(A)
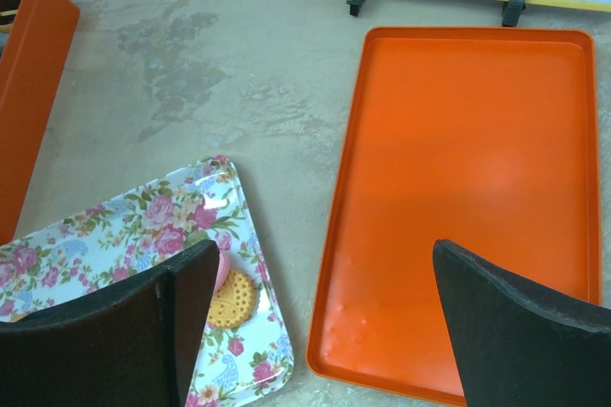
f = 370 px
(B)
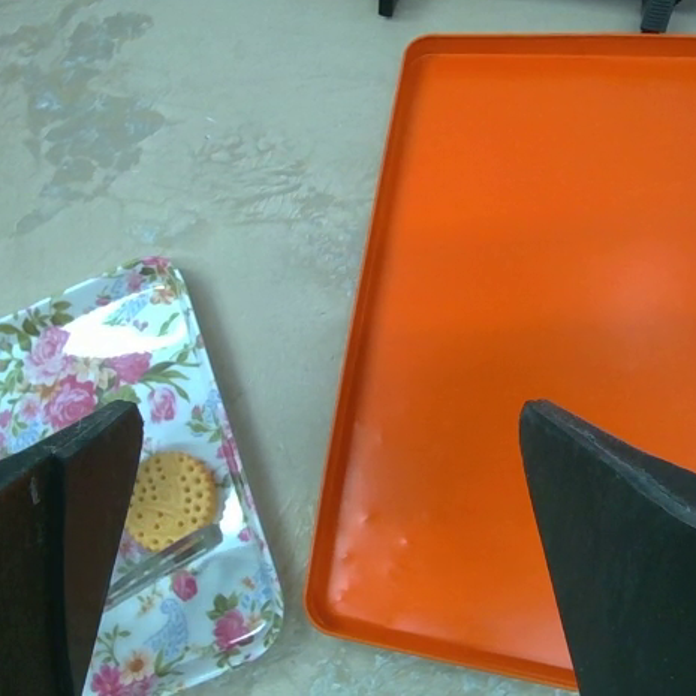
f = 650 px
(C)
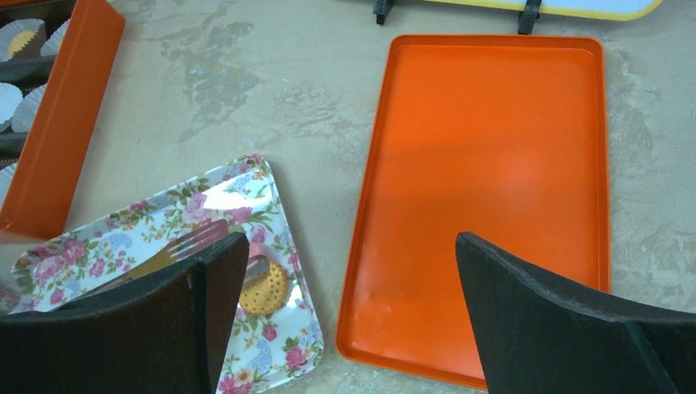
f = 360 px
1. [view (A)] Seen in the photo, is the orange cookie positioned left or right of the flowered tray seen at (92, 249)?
Right.
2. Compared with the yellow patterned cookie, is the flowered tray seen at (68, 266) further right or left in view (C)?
Left.
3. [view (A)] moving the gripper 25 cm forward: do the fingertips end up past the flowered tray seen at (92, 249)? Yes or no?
Yes.
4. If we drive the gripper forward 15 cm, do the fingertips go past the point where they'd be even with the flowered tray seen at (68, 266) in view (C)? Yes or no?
Yes.
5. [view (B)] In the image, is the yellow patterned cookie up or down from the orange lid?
Down.
